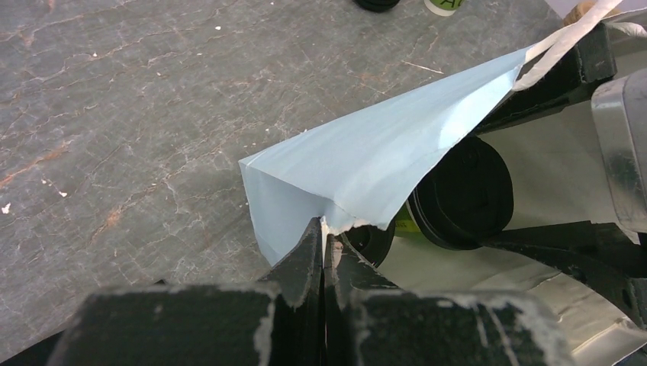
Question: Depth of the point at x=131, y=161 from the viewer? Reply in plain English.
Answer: Estimated at 36.3 cm.

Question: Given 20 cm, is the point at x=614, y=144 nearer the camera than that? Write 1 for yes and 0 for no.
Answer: 1

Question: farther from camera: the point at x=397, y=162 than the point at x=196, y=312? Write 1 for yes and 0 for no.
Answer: 1

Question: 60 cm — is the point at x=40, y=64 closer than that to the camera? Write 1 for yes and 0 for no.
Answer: 1

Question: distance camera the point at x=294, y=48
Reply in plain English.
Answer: 47.6 cm or so.

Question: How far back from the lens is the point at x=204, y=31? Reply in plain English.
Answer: The point at x=204, y=31 sits about 45.5 cm away.

